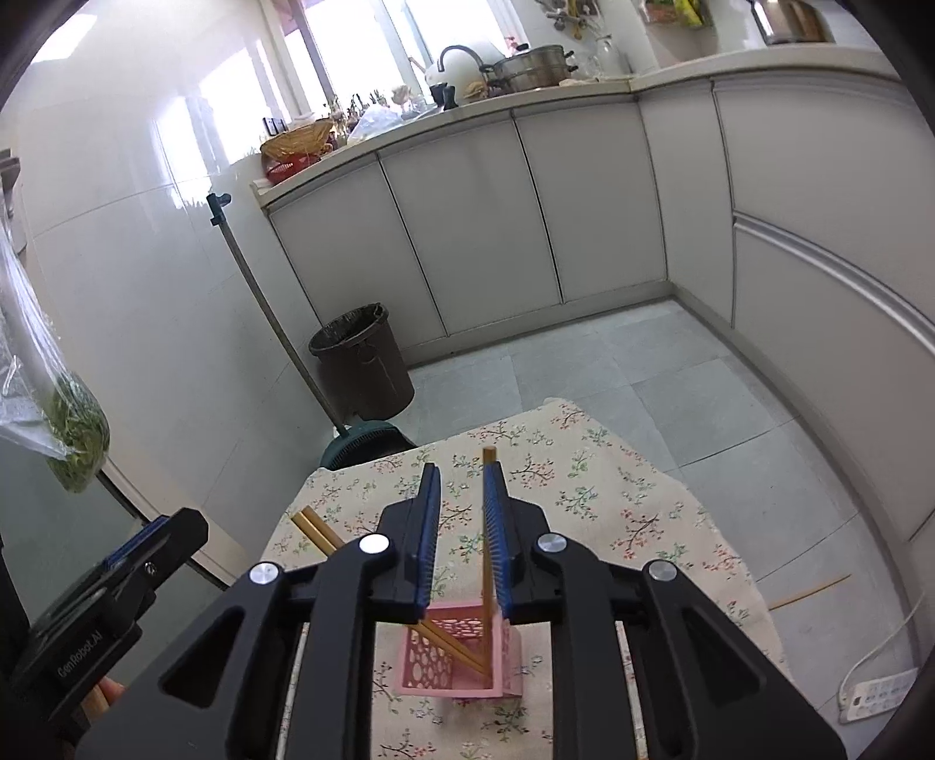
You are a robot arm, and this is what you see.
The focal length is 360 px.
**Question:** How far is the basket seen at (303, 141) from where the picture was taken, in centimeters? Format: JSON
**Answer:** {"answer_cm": 88.5}

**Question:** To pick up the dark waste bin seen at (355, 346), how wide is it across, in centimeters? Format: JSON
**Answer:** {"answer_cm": 21.2}

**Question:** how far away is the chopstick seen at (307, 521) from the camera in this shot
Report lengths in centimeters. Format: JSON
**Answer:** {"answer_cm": 22.1}

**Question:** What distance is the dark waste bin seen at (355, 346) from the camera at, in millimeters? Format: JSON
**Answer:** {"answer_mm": 930}

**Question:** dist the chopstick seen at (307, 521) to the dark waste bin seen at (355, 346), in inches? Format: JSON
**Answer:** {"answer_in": 29.8}

